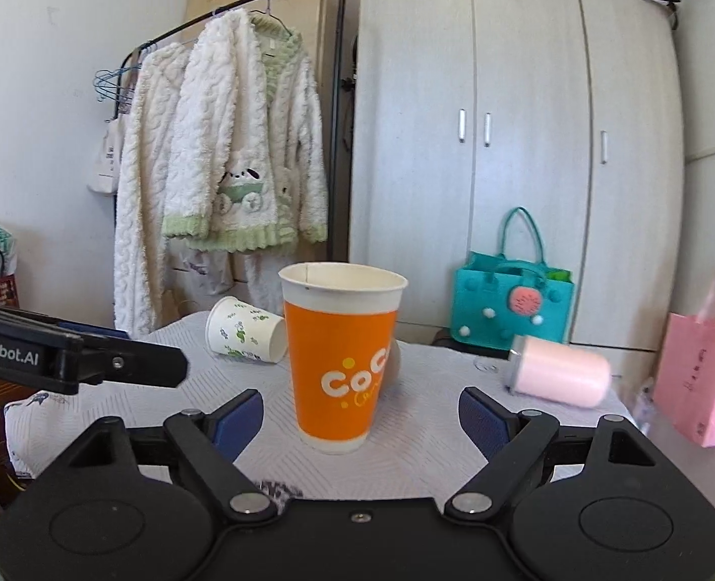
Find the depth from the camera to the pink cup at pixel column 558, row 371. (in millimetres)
about 336 mm
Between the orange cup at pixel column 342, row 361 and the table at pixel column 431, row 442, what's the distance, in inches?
about 4.4 in
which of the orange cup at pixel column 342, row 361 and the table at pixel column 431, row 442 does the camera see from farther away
the table
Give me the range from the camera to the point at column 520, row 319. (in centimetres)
about 83.7 cm
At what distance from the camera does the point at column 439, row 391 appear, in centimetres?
about 37.1 cm
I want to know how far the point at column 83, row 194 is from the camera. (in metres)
about 1.140 m
